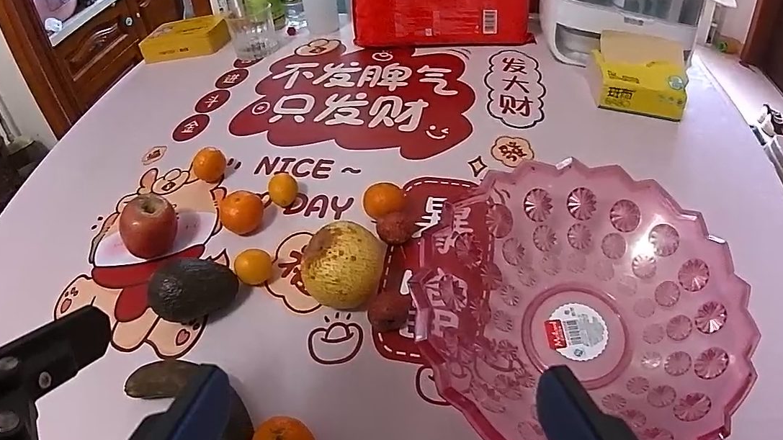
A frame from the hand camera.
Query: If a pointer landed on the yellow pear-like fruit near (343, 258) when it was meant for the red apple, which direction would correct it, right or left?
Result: left
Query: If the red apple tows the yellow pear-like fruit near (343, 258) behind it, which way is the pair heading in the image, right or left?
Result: left
